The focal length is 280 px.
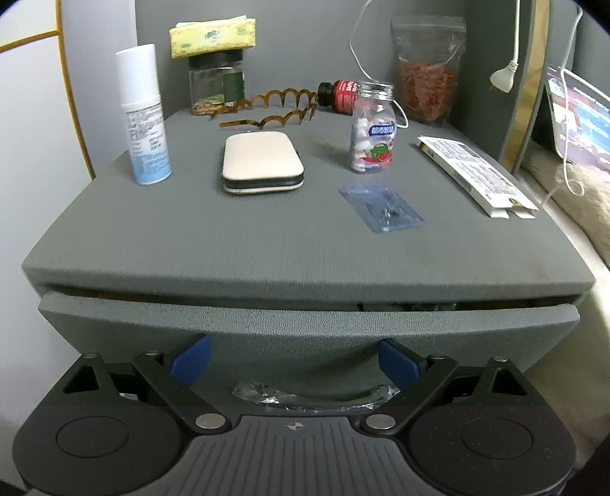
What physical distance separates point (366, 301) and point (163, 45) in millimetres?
523

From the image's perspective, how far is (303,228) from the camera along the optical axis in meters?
0.157

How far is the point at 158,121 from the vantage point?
17.5cm

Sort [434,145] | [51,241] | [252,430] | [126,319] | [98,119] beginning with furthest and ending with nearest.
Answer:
[98,119] > [434,145] > [51,241] > [126,319] > [252,430]

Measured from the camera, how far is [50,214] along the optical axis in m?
0.286

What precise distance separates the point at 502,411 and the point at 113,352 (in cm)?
17.8

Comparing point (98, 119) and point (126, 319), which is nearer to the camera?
point (126, 319)

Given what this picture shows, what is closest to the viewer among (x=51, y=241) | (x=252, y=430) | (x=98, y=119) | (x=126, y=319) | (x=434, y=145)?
(x=252, y=430)

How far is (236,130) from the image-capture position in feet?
0.906

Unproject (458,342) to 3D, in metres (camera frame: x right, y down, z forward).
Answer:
(0.084, 0.034, 0.123)

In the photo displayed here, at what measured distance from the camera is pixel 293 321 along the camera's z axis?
124mm

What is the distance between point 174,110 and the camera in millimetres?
441

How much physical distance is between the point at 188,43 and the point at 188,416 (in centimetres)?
41.3

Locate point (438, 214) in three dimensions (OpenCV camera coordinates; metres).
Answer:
(0.098, -0.038, 0.171)

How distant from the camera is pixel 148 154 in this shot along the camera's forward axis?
0.596ft

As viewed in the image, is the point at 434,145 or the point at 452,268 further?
the point at 434,145

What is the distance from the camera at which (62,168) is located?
0.961 ft

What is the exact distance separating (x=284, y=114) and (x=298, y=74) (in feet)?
0.512

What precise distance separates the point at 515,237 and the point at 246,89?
0.442 m

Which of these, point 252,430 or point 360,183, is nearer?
point 252,430

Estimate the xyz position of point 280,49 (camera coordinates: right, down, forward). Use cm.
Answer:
(-1.4, -36.1, 37.1)

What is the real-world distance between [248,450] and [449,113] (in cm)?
48.8

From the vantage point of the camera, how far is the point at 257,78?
0.404 meters
